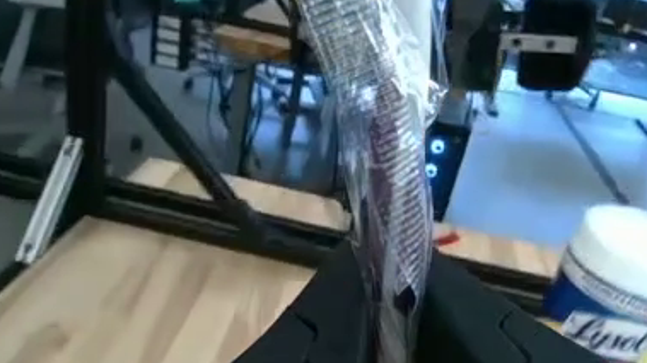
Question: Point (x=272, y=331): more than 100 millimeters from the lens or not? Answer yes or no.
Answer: No.

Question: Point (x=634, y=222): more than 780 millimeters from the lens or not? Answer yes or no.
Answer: No.

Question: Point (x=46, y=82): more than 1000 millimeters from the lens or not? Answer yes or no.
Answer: Yes.

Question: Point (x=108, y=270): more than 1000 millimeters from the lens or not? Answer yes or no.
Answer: No.

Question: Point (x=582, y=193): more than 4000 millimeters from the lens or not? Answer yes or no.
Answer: No.

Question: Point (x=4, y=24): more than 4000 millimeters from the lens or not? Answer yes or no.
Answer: No.

